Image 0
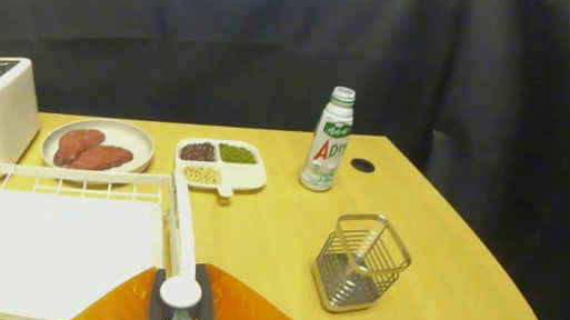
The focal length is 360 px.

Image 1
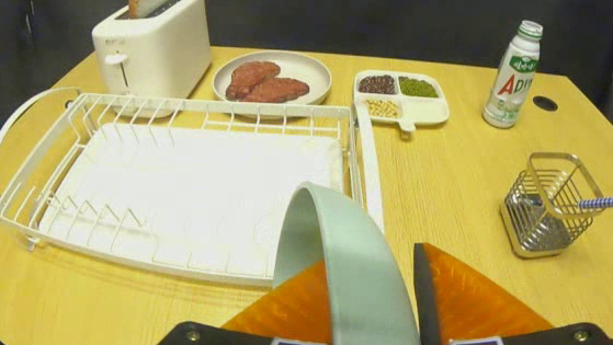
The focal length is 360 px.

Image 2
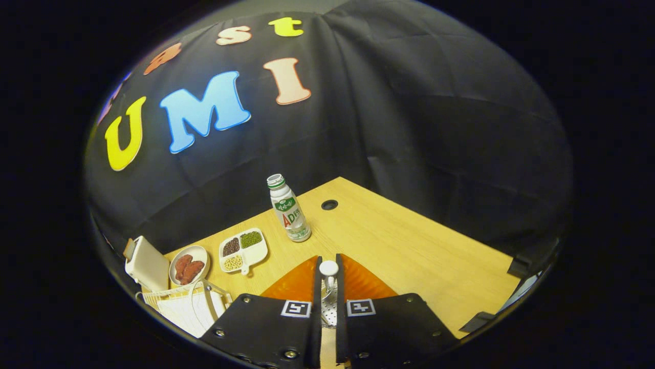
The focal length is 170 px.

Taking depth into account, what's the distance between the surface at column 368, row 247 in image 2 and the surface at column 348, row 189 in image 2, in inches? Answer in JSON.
{"result_in": 13.1}
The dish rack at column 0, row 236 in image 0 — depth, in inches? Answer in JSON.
{"result_in": 13.9}
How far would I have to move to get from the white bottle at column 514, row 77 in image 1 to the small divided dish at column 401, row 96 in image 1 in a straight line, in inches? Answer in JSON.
{"result_in": 7.5}
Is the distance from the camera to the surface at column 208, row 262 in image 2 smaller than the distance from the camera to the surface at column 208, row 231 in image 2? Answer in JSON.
{"result": true}
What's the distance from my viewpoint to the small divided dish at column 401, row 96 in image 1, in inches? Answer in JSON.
{"result_in": 22.3}
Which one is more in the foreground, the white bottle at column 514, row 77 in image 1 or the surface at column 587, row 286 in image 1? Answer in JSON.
{"result": "surface at column 587, row 286 in image 1"}
